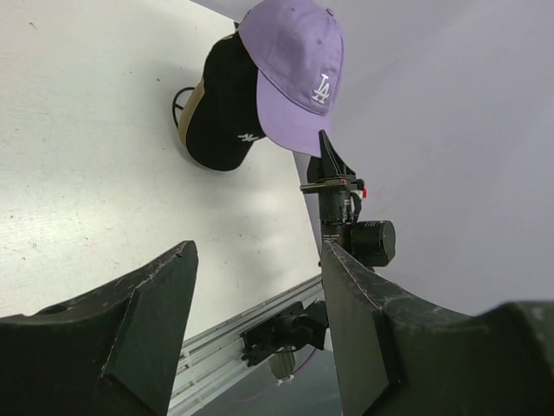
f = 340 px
Q1. Could you estimate how far the lavender cap is from the fingertips of the gripper in centimetres? Tell me briefly.
A1. The gap between the jaw tips and the lavender cap is about 42.5 cm.

